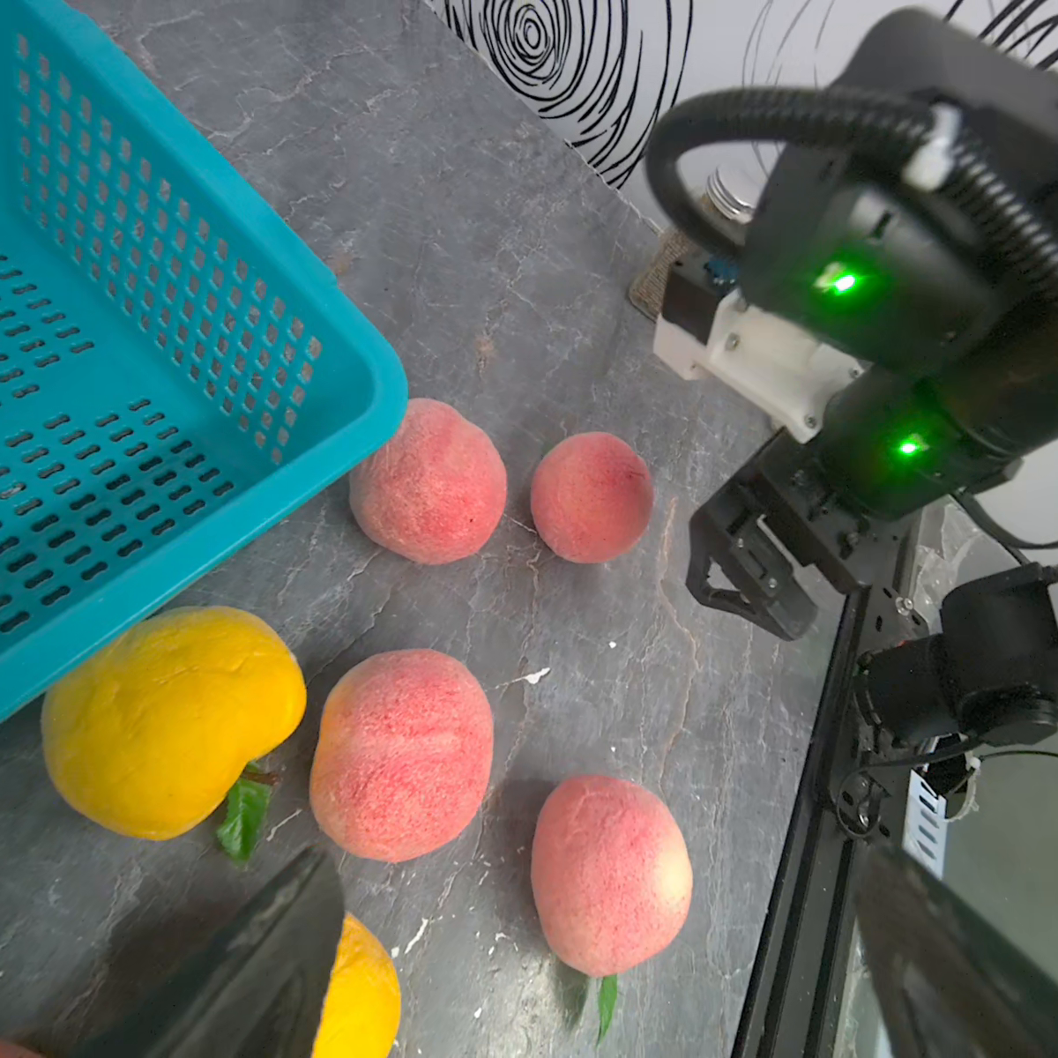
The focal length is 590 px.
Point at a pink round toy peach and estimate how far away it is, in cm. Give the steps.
Location: (594, 494)
Endpoints: (592, 433), (592, 562)
Apparent size = 562 − 433 = 129 px
Real size ≈ 6.9 cm
Depth = focal length × real size ÷ apparent size = 590 × 6.9 ÷ 129 = 31.6 cm
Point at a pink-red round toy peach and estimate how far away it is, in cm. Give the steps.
Location: (612, 865)
Endpoints: (532, 876), (691, 876)
Apparent size = 691 − 532 = 159 px
Real size ≈ 7.1 cm
Depth = focal length × real size ÷ apparent size = 590 × 7.1 ÷ 159 = 26.3 cm
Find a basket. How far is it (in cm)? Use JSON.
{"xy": [70, 368], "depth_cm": 27.8}
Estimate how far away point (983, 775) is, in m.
0.488
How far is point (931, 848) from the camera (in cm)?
42.4
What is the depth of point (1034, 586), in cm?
34.7
